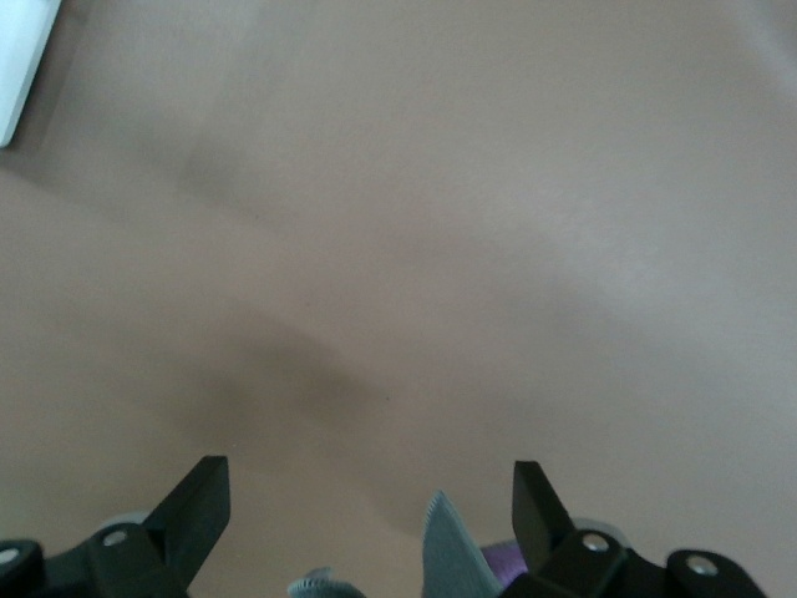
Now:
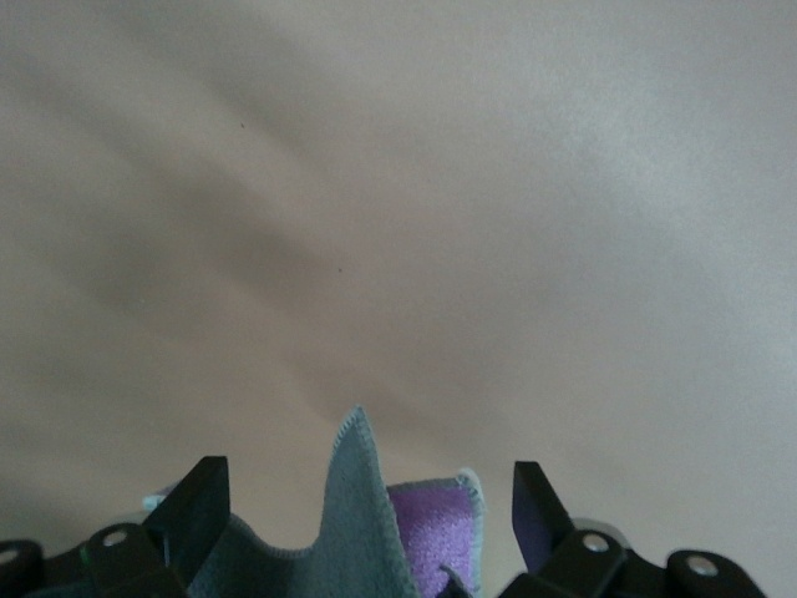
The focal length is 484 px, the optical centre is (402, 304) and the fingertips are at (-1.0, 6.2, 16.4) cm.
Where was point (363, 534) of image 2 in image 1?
[462, 577]
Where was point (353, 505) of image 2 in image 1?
[449, 559]
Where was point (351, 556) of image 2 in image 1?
[456, 595]
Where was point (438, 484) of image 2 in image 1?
[507, 544]
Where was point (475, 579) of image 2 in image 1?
out of view
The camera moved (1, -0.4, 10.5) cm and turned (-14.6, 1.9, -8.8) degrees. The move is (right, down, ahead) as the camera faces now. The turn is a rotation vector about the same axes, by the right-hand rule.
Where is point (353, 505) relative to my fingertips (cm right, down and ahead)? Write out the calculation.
Same point in image 1: (449, 559)
Lens distortion: small
Corrected for the turn = (449, 559) rotated by (14.6, -1.9, 8.8) degrees = (402, 420)
Disparity in y = 420 - 505 = -85 px
Pixels from centre = 420 - 304 = 116 px
Depth = (focal length × move down - pixels from centre × move ahead) / disparity = (484 × (-0.4) - 116 × 10.5) / (-85) = (-193.6 - 1218) / (-85) = -1411.6 / (-85) = 16.6 cm
Right of the camera = (x - centre x) × depth / focal length = (353 - 402) × 16.6 / 484 = -1.7 cm
Down from the camera = (y - centre y) × depth / focal length = (505 - 304) × 16.6 / 484 = 6.9 cm
Offset = (right, down, depth) - fingertips = (-1.7, 6.9, 16.6) - (-1.0, 6.2, 16.4) = (-0.7, 0.7, 0.2) cm
Would the fingertips close on that exact spot? yes
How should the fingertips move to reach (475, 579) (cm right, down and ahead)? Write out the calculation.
Same point in image 1: out of view, so can't triangulate
Depth by eye ≈ 19.4 cm
Right of the camera ≈ 2.9 cm
Down from the camera ≈ 11.2 cm
Offset = (right, down, depth) - fingertips = (2.9, 11.2, 19.4) - (-1.0, 6.2, 16.4) = (3.9, 5.0, 3.0) cm
Would the fingertips close on that exact spot? no
